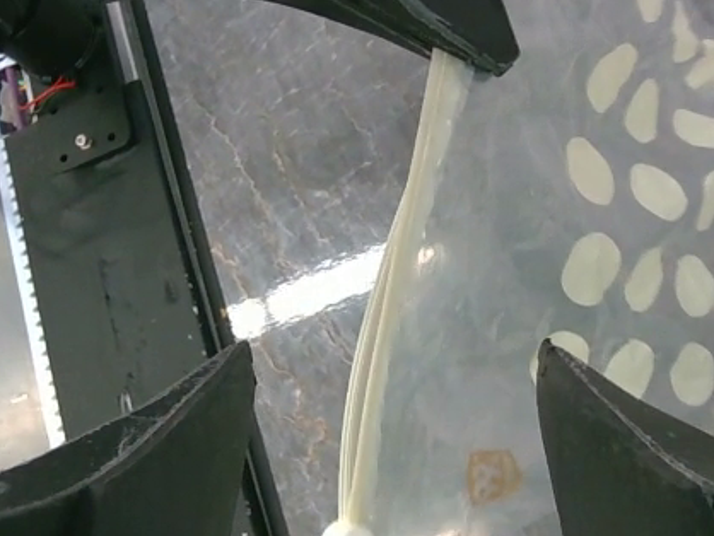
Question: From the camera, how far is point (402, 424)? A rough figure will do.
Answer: 19 cm

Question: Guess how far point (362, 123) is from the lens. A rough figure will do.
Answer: 45 cm

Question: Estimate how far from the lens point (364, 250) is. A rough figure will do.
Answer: 43 cm

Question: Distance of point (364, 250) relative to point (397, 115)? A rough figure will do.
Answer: 9 cm

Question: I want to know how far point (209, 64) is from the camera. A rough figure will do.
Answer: 49 cm

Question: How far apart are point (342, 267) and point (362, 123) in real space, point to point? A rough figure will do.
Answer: 10 cm

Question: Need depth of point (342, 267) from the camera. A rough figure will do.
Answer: 43 cm

